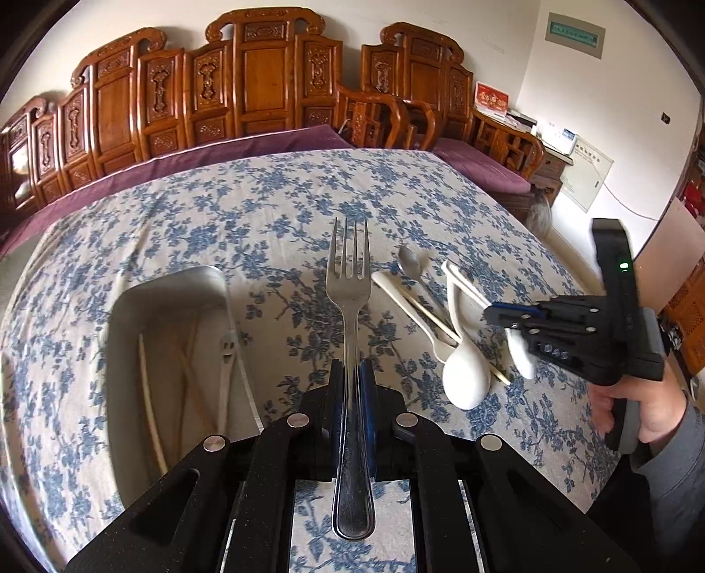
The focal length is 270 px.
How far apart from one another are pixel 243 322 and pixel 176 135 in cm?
111.0

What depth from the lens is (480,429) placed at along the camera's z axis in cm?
20.6

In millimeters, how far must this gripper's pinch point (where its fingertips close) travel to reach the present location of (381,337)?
134

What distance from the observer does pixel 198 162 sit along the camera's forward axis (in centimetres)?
73.5

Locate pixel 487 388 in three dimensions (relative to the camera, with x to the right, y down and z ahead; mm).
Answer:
(124, 81, 218)

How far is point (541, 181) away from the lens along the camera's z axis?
3.901ft

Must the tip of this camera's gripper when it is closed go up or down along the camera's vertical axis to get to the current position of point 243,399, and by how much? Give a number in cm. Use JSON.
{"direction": "down", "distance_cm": 4.8}

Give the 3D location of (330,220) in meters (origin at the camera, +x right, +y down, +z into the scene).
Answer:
(-0.031, -0.114, 0.377)

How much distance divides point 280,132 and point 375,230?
2.982ft

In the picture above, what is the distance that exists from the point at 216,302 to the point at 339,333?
129mm

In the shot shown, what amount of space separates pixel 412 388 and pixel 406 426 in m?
0.164

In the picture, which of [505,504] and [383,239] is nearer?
[505,504]

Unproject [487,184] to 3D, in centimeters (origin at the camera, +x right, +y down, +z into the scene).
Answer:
(51.8, -43.9, 87.3)

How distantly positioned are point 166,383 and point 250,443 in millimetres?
187

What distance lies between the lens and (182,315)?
240 millimetres

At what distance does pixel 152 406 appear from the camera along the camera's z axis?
179 mm

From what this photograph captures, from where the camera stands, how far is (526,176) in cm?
101.9

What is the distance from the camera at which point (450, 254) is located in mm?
361

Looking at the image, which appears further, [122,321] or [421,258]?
[421,258]

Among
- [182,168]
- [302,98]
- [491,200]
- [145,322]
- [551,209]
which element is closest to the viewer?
[145,322]

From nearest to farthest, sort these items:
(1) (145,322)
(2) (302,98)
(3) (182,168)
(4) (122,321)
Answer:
(4) (122,321)
(1) (145,322)
(3) (182,168)
(2) (302,98)

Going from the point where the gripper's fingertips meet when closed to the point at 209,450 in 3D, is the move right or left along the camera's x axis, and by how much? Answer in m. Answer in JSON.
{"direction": "left", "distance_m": 0.040}

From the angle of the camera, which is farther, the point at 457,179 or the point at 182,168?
the point at 182,168

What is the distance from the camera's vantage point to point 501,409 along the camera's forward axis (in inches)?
8.65

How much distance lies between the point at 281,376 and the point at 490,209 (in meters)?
0.504

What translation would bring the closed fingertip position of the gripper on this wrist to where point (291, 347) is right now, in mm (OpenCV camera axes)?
(-55, 9, 111)

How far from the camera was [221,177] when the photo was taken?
1.453 feet
